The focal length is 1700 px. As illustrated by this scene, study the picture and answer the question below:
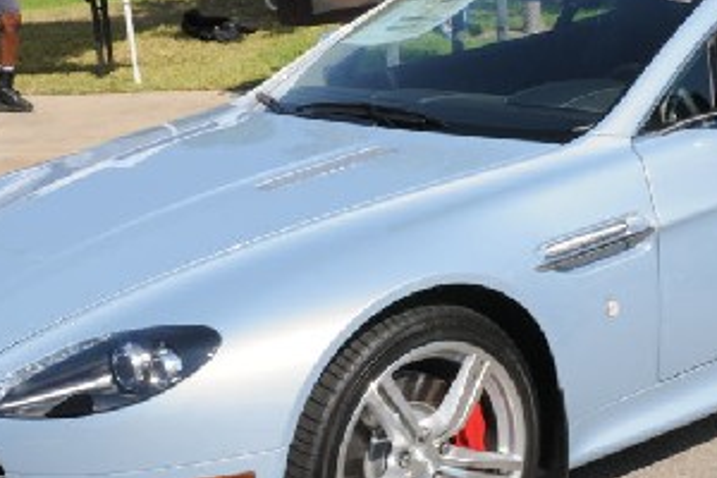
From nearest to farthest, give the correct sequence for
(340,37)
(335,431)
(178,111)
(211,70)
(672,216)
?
1. (335,431)
2. (672,216)
3. (340,37)
4. (178,111)
5. (211,70)

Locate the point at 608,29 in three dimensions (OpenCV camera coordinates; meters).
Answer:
(0.73, -0.61, 4.98)

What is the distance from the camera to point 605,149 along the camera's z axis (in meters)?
4.48

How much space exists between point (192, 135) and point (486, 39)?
0.96 meters

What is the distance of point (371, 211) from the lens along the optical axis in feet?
13.6

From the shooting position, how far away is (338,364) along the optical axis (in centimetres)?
378

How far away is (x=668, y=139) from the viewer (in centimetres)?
459

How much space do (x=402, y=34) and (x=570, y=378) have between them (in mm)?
1711

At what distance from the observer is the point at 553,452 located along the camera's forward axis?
170 inches

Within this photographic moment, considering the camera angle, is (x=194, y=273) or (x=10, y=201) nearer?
(x=194, y=273)

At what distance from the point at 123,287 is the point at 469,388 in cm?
85

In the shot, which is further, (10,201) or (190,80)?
(190,80)

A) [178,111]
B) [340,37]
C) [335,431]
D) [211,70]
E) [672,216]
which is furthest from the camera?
[211,70]

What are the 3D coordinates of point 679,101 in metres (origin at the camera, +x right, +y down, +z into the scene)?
(0.89, -0.38, 4.71)

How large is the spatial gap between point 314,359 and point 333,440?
0.19 metres

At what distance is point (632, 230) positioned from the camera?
4.35 metres

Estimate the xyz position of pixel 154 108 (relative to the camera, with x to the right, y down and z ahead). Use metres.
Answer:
(-1.44, -0.92, 12.12)

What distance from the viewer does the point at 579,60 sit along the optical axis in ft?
16.2

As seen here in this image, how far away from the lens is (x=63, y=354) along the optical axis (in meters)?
3.78

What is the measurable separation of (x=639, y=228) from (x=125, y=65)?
36.8ft

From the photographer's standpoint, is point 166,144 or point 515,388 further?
point 166,144

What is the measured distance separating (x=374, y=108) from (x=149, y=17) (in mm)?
14685

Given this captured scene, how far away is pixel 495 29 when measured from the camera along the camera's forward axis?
531 cm
